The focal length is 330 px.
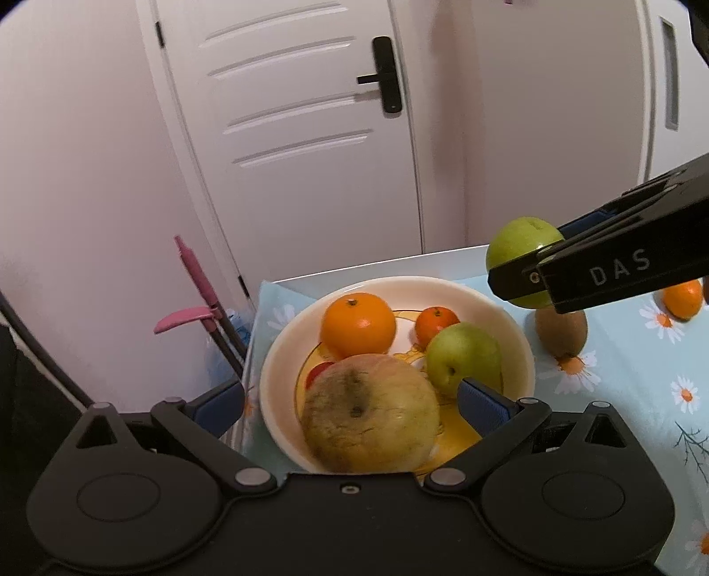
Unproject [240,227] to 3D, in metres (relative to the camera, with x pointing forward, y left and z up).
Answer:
(1.189, 0.423, 0.300)

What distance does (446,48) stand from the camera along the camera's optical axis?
82.2 cm

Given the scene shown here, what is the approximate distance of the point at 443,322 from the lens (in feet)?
0.832

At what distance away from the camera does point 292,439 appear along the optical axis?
20.0 centimetres

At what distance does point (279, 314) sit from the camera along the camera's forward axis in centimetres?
29.8

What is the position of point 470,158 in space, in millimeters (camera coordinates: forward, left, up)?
(1032, -420, 520)

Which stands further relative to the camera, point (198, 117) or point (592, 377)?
point (198, 117)

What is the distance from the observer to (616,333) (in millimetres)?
242

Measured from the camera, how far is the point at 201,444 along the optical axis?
0.070m

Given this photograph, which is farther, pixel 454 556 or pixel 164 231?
pixel 164 231

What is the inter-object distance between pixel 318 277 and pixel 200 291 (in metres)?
0.208

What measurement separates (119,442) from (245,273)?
4.338ft

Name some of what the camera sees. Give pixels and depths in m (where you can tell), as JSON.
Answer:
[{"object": "small tangerine", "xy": [437, 324]}, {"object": "big yellowish apple", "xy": [370, 412], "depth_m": 0.146}, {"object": "white door", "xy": [310, 133], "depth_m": 1.000}, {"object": "green apple", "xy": [463, 357], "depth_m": 0.200}, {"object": "cream bowl", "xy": [514, 328], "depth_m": 0.232}, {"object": "kiwi", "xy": [561, 332], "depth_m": 0.228}]

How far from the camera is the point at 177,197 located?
0.981m

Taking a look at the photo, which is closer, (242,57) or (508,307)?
(508,307)

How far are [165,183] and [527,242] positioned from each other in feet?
3.562

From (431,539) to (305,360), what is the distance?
0.785 ft

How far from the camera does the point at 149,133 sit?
0.797m
